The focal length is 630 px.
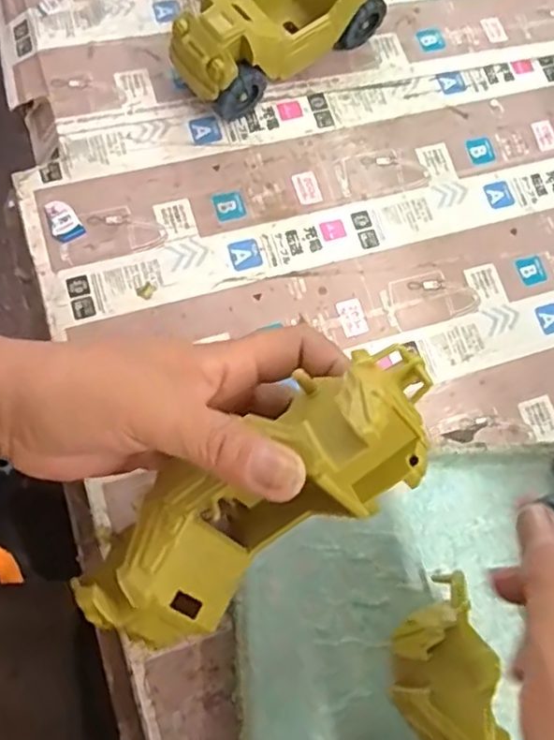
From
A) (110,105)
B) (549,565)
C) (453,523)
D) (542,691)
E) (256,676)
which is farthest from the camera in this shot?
(110,105)

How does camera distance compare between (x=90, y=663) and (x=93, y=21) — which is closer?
(x=90, y=663)

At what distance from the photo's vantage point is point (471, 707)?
0.305 meters

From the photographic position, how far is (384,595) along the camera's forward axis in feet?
1.192

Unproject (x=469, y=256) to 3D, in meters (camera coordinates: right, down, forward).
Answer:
(0.132, -0.078, 0.426)

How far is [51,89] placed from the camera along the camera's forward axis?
420 millimetres

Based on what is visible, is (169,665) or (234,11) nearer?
(169,665)

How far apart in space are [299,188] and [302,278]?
6.5cm

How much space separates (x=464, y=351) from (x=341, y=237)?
0.111 meters

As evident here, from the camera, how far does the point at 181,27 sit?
0.383 m

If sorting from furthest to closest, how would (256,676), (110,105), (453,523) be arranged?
(110,105) > (453,523) > (256,676)

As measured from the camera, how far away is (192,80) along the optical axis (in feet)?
1.296

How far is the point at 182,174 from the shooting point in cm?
41.3

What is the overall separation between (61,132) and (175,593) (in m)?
0.307

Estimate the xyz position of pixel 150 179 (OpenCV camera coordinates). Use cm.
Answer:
(-8.4, -12.7, 41.0)

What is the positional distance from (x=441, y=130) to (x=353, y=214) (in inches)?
3.84

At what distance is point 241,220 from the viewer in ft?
1.349

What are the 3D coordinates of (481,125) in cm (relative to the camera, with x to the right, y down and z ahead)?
(15.1, -18.0, 45.0)

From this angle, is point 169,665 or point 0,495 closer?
point 169,665

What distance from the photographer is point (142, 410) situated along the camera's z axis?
0.238 metres

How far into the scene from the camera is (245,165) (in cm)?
42.0

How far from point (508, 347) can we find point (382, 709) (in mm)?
229
